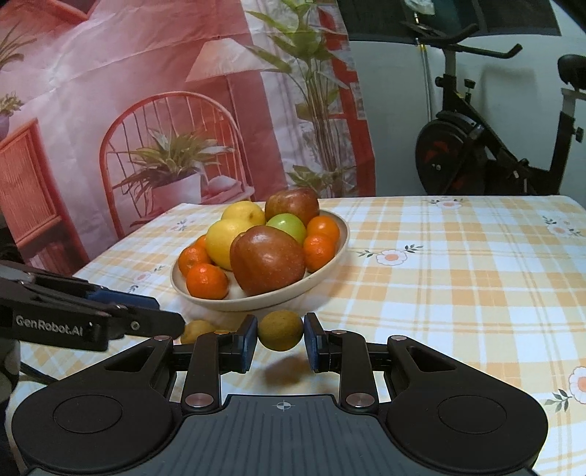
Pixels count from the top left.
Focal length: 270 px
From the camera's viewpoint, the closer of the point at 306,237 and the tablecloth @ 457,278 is the tablecloth @ 457,278.
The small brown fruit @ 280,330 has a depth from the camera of 13.6 centimetres.
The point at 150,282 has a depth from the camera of 33.1 centimetres.
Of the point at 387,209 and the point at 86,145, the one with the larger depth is the point at 86,145.
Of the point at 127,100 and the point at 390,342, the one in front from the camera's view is the point at 390,342.
